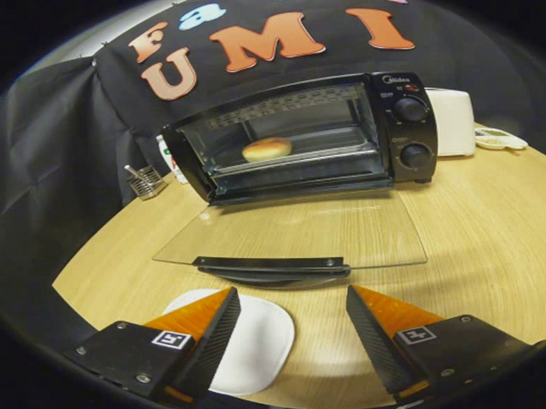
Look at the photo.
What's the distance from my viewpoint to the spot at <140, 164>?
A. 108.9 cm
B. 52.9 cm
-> A
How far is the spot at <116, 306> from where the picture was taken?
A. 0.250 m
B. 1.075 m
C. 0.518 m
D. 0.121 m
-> A
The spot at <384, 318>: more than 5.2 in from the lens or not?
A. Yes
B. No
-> B
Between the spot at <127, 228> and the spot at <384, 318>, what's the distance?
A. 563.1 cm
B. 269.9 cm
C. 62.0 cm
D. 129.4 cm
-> C
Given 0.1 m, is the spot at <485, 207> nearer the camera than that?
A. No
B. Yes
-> A
